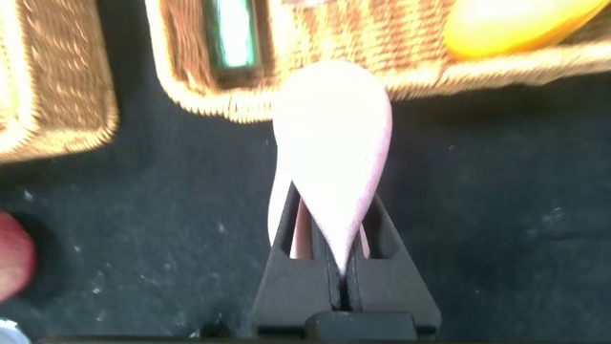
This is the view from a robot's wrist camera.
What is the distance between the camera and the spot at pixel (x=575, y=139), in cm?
approx. 19.7 cm
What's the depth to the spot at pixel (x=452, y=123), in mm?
approx. 204 mm
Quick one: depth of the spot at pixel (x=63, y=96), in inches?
approx. 7.2 in
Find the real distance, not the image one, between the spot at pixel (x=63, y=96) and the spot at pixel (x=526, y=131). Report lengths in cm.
approx. 29.0 cm
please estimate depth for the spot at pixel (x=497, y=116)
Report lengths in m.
approx. 0.201 m
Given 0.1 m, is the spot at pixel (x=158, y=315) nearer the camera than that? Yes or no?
no
